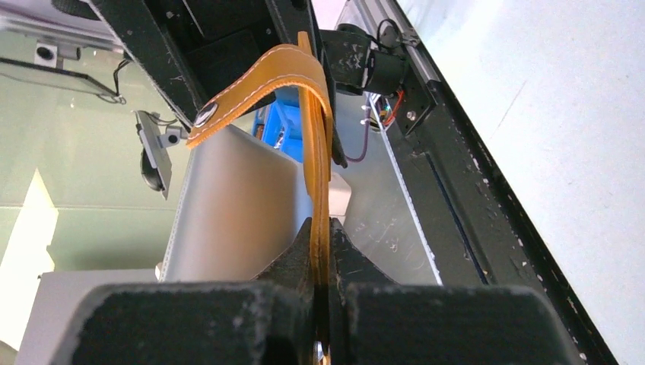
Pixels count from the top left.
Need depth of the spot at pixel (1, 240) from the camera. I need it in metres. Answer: About 1.460 metres
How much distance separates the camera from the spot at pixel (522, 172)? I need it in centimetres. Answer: About 33.1 centimetres
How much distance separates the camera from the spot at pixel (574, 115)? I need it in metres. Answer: About 0.290 metres
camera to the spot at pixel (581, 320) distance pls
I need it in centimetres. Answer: About 27.4 centimetres
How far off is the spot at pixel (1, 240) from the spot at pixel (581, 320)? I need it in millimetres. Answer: About 2053 millimetres
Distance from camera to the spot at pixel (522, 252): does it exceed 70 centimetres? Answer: No
